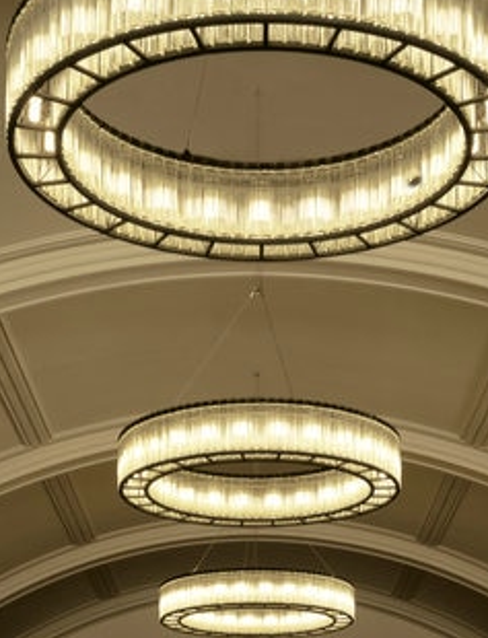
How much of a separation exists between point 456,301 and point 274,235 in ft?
17.3

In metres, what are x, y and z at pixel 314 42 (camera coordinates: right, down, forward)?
(0.28, -1.09, 6.80)

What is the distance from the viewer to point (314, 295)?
1554 cm

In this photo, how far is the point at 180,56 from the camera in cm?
690

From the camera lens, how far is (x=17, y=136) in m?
8.19

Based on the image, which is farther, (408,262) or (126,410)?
(126,410)

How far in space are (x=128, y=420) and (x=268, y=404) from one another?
21.0ft

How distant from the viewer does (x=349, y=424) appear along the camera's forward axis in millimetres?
12564

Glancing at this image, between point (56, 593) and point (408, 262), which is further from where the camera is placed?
point (56, 593)

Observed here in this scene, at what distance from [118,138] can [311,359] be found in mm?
8099

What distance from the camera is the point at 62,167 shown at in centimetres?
845

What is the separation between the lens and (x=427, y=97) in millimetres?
11454

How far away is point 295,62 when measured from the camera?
36.9ft

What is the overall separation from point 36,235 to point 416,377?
5.18 meters

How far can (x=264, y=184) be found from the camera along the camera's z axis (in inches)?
383

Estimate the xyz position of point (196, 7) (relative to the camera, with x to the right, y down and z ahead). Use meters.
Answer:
(-0.18, -1.19, 6.59)

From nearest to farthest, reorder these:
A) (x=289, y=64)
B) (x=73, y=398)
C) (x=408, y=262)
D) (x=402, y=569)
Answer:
1. (x=289, y=64)
2. (x=408, y=262)
3. (x=73, y=398)
4. (x=402, y=569)

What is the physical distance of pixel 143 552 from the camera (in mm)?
24843

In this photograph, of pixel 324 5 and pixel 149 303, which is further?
pixel 149 303

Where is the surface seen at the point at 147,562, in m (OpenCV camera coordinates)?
(-1.55, 3.91, 27.31)

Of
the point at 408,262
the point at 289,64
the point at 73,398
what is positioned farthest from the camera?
the point at 73,398

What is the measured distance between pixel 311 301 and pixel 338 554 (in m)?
11.9

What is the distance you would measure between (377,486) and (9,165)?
3.74m
